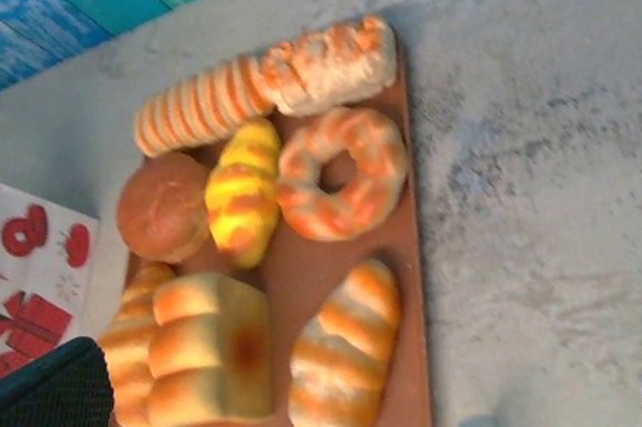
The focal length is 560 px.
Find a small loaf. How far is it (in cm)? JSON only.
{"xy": [344, 348], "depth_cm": 33.3}
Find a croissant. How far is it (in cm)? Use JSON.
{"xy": [243, 210], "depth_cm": 40.9}
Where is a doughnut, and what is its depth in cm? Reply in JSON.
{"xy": [318, 214], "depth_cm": 38.8}
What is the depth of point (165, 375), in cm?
33.8
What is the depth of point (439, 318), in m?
0.352
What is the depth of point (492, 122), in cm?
38.8
